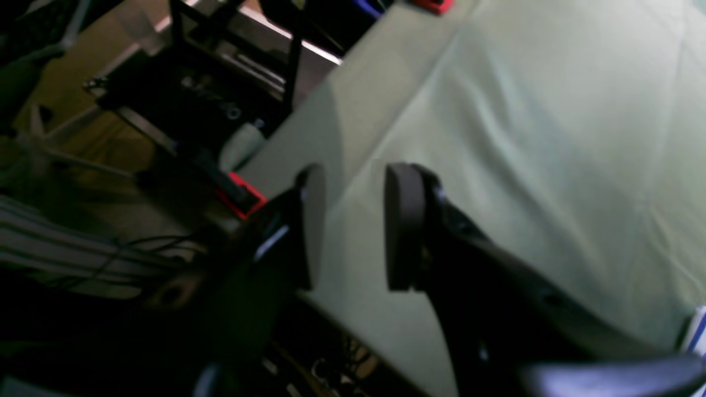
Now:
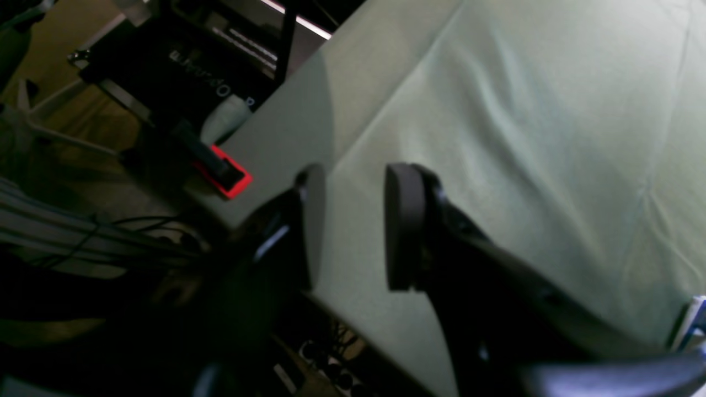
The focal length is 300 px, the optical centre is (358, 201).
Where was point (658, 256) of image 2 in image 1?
[660, 268]
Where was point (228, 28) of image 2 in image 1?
[237, 55]
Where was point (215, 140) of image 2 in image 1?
[232, 167]
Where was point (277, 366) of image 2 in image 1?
[289, 385]
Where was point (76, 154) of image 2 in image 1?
[92, 176]
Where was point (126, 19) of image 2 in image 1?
[140, 48]
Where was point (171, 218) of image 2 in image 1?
[184, 237]
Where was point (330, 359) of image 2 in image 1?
[342, 378]
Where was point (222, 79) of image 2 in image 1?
[232, 102]
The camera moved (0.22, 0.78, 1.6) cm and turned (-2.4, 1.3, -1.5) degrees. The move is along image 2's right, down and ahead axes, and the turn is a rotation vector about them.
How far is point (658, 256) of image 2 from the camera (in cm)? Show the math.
Same point in image 1: (660, 268)
Lens distortion: small
Without the rotation = (660, 268) rotated by (2.4, -1.3, 1.5) degrees = (642, 261)
Parallax in x = 642 - 658 = -16 px
Pixels from centre = 642 - 358 = 284 px
Depth = (focal length * move right - pixels from centre * move ahead) / parallax = (300 * 0.22 - 284 * 1.6) / (-16) = (66 - 454.4) / (-16) = -388.4 / (-16) = 24.3 cm
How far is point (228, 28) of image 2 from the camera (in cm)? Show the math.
Same point in image 1: (237, 55)
Lens distortion: small
Without the rotation = (237, 55) rotated by (2.4, -1.3, 1.5) degrees = (230, 34)
Parallax in y = 34 - 28 = 6 px, too small to triangulate
Depth by eye: about 94.9 cm
